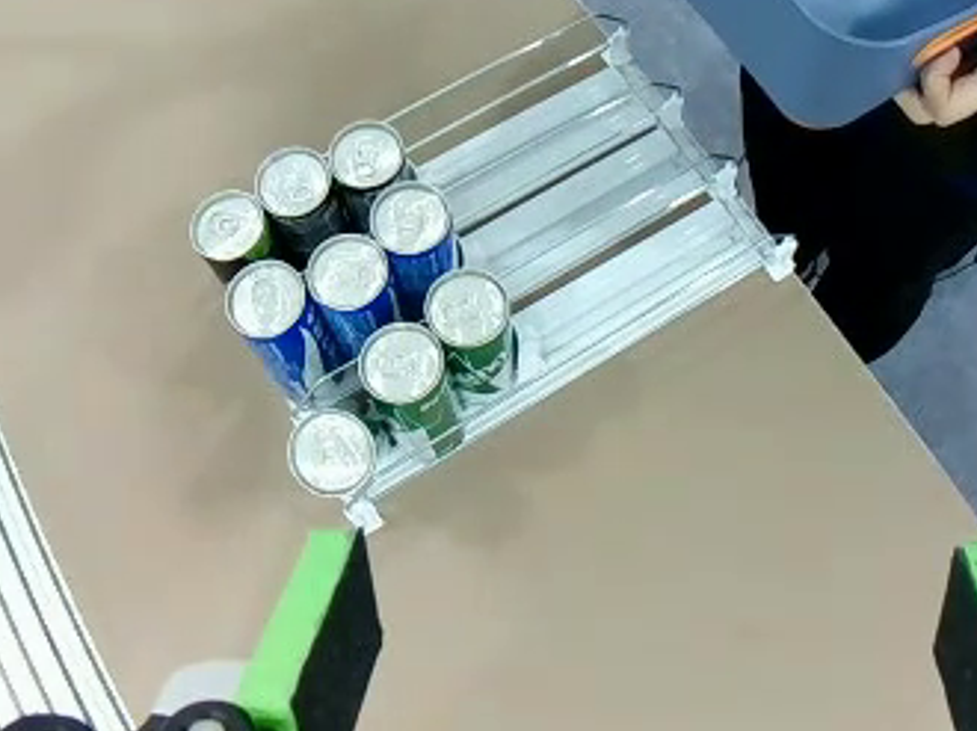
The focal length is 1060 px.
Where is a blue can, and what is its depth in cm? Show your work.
Location: (350, 282)
Opposite edges: (318, 309), (390, 282)
Span in the image = √((390 − 318)² + (309 − 282)²) = 77 px
Real span ≈ 4.8 cm
Distance from the camera = focal length × real span ÷ span in the image = 1060 × 4.8 ÷ 77 = 66.1 cm
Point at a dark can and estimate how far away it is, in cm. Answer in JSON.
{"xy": [232, 238], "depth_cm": 66.3}
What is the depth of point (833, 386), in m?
0.780
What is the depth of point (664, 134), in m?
0.853
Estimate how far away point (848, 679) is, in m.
0.695
